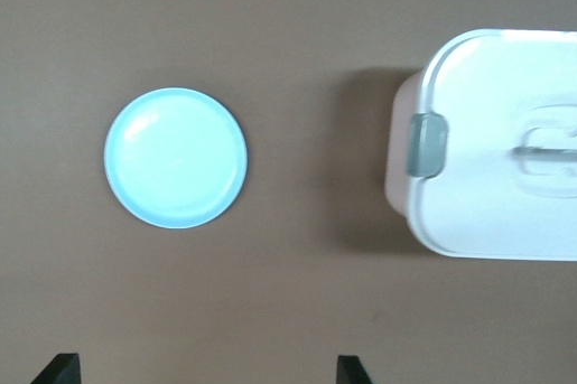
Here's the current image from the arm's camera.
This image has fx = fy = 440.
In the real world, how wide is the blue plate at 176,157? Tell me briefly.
My estimate is 19.0 cm.

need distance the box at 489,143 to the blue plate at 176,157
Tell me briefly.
It's about 37.0 cm.

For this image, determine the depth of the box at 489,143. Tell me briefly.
It's about 45.0 cm away.

